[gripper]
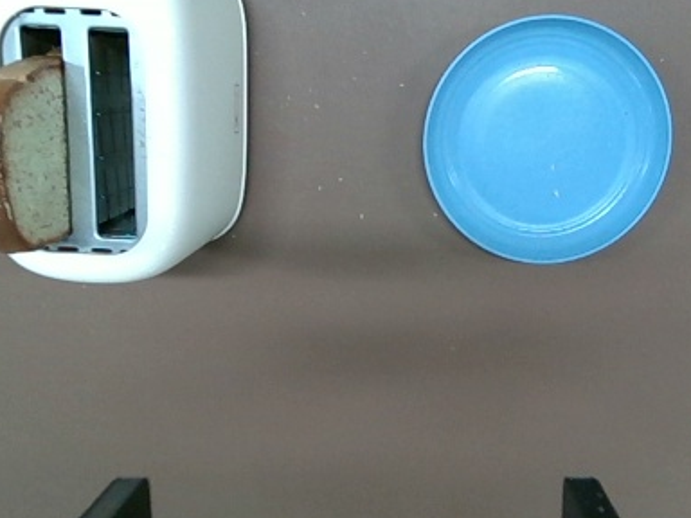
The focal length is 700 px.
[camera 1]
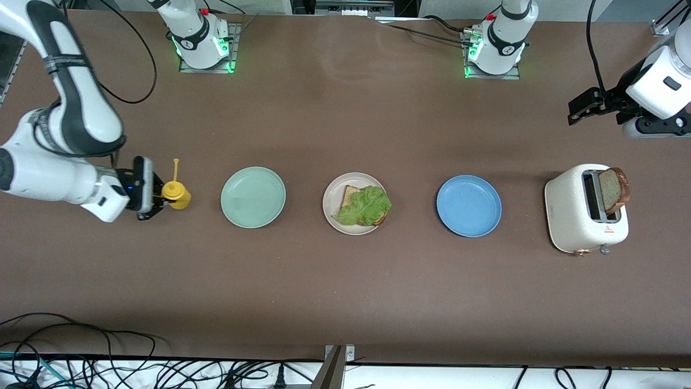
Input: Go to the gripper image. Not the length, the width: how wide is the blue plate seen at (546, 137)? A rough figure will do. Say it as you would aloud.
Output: twenty centimetres
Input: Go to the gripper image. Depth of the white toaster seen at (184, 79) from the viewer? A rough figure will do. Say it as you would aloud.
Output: forty-three centimetres
